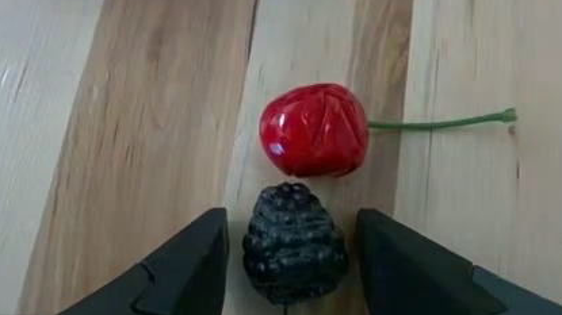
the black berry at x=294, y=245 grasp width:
0.02 m
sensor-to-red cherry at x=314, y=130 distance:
0.10 m
